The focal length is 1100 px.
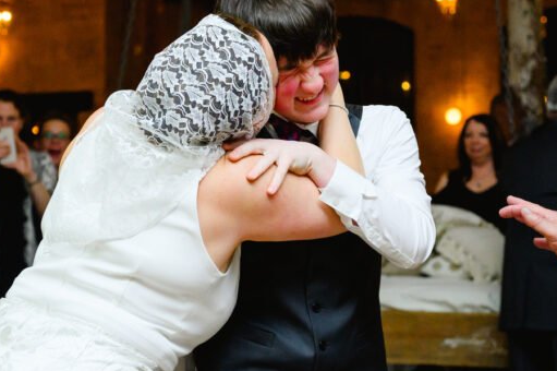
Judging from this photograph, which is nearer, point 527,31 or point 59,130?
point 527,31

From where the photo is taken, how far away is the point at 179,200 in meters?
1.70

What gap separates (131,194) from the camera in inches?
68.0

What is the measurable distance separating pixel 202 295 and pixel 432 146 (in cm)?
1161

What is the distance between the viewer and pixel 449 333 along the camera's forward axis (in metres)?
4.71

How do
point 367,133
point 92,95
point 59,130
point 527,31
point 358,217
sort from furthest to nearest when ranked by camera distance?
point 92,95, point 59,130, point 527,31, point 367,133, point 358,217

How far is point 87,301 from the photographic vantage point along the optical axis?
5.72ft

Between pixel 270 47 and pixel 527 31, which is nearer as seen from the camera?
pixel 270 47

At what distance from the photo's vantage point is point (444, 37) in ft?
43.4

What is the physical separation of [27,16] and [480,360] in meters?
10.3

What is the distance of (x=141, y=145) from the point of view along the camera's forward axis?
1760mm

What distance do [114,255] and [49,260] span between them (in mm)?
150

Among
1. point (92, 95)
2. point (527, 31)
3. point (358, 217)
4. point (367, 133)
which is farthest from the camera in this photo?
point (92, 95)

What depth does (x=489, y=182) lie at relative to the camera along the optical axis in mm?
5752

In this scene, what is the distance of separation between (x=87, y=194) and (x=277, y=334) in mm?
397

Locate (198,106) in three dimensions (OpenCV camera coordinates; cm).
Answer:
(-12, -12, 165)

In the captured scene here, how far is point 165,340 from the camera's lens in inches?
68.7

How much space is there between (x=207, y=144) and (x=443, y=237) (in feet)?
12.1

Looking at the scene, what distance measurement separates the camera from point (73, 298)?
1.76 meters

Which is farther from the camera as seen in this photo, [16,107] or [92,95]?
[92,95]

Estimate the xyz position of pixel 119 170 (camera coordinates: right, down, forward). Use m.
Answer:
(-0.25, -0.02, 1.76)

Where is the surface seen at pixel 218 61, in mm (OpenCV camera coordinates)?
(-88, -183, 1637)

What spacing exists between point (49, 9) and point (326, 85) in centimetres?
1199
